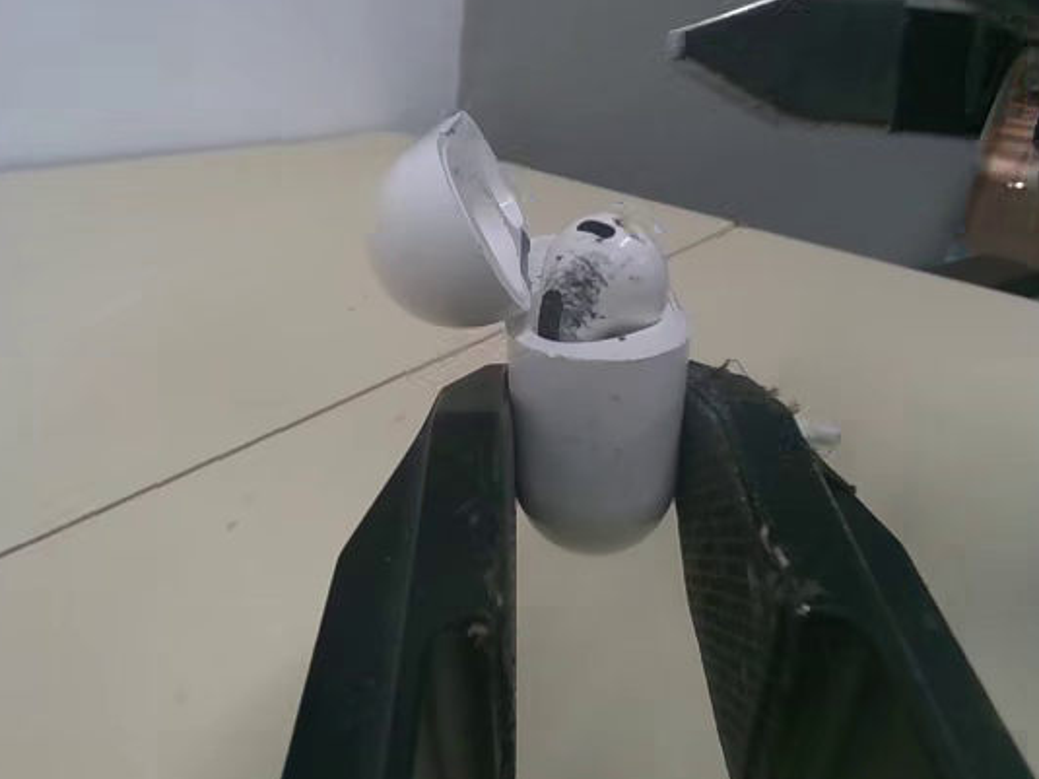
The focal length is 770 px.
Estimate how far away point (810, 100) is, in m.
0.141
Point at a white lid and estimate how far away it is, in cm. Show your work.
Location: (449, 247)
Edges: (406, 152), (488, 323)
Apparent size = sqrt((488 - 406)^2 + (323 - 152)^2) = 190 px
Actual size: about 1.9 cm
Depth = focal length * actual size / apparent size = 770 * 1.9 / 190 = 7.7 cm
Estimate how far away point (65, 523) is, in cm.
21.9
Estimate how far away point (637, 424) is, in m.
0.077
